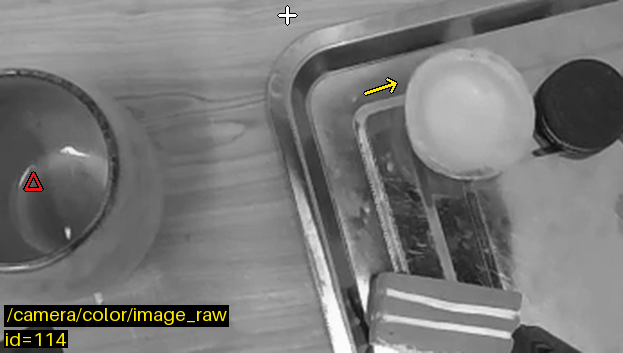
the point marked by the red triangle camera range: 14.8 inches
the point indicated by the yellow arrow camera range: 15.7 inches
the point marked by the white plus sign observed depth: 16.0 inches
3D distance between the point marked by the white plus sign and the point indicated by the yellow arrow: 2.6 inches
